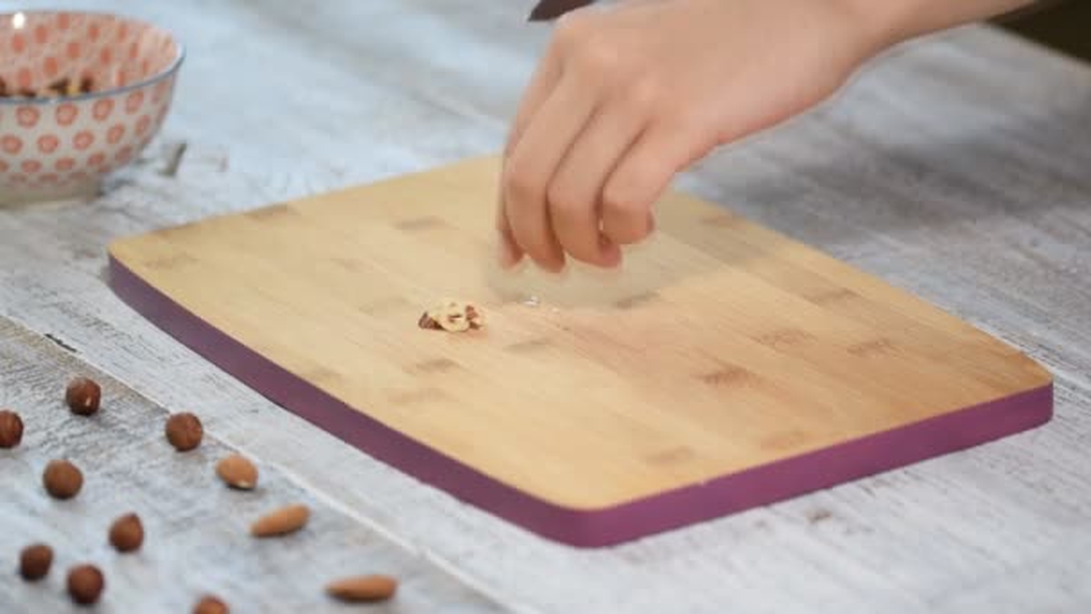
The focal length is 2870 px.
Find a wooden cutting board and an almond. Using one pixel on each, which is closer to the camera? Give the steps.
Wooden cutting board: pixel (576, 352), depth ≈ 112.6 cm
Almond: pixel (363, 587), depth ≈ 97.2 cm
Depths: 97.2 < 112.6
Closer to the camera: almond
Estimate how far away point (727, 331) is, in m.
1.153
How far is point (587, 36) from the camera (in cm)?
111.6
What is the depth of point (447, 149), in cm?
140.6
